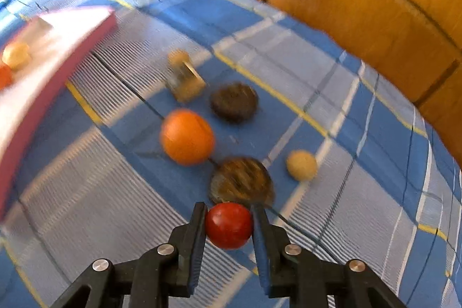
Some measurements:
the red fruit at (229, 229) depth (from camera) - 101 mm
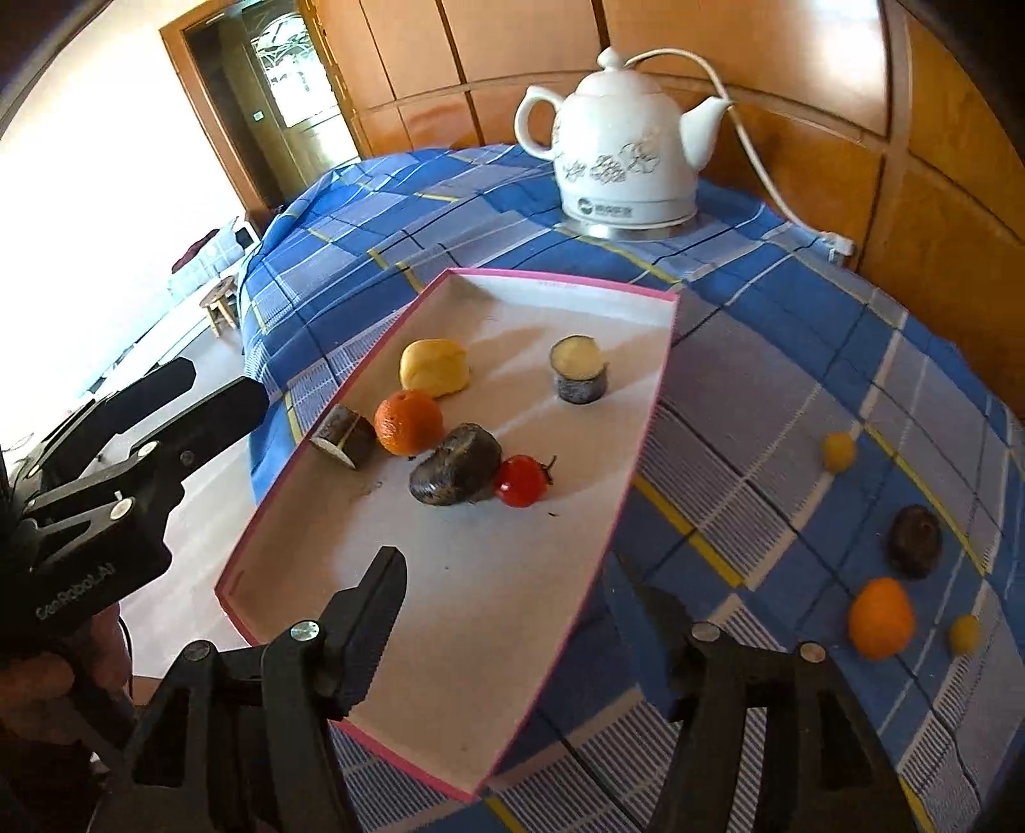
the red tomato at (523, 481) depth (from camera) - 185 mm
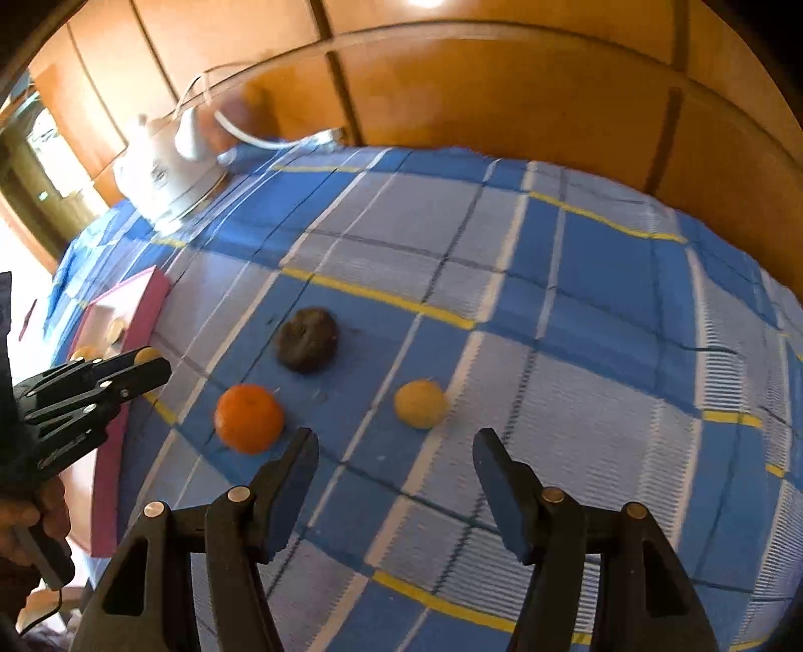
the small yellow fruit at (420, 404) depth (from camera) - 154 mm
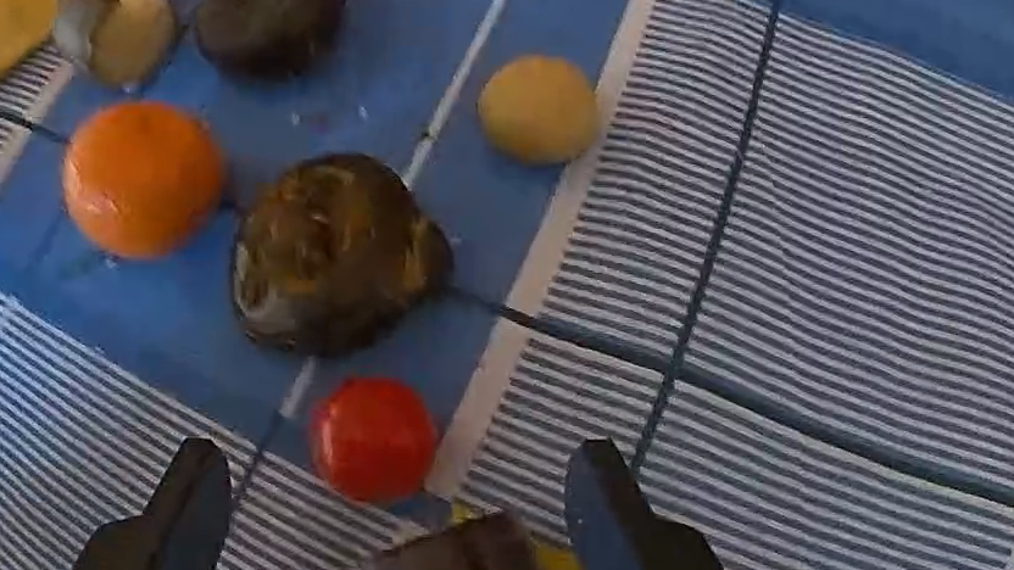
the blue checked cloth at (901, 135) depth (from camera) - 156 mm
